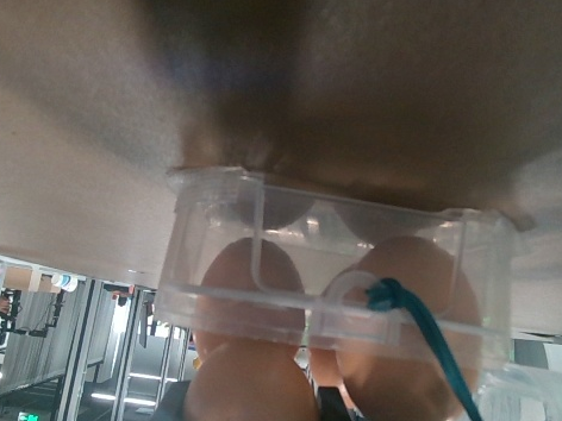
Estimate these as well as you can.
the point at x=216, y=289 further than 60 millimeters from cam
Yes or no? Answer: Yes.
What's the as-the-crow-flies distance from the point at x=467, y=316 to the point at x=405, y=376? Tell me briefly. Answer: approx 22 millimeters
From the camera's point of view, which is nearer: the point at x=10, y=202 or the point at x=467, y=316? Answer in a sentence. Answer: The point at x=467, y=316 is closest.
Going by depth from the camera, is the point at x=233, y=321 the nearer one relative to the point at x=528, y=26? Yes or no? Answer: No.
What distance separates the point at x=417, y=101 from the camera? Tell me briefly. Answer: Looks like 69 millimeters.
